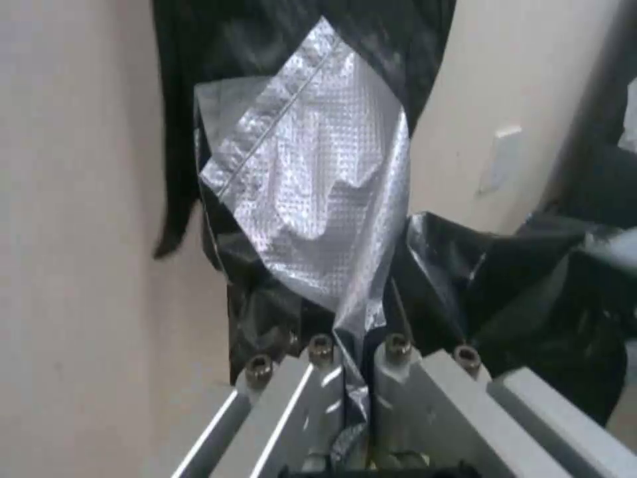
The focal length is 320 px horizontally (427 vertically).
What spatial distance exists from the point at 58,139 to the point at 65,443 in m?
0.26

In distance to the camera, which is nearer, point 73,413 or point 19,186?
point 19,186

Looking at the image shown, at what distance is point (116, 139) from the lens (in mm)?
236

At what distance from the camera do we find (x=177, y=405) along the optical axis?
413 mm

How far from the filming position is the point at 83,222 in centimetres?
24.9

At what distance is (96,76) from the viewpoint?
21.1cm

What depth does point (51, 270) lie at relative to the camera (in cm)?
25.0

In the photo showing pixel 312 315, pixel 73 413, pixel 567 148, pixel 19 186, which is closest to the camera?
pixel 312 315

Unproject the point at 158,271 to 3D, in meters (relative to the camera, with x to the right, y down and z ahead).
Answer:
(-0.154, 0.021, 0.310)

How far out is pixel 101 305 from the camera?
290 mm

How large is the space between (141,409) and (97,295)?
5.83 inches

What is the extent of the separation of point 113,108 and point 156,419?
0.30 metres

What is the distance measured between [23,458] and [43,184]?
0.23 m

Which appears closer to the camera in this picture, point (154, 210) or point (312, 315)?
point (312, 315)

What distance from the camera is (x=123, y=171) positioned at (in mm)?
250

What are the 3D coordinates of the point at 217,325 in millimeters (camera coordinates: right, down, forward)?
(-122, 76, 392)

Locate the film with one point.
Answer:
[312, 199]

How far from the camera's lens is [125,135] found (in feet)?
0.78
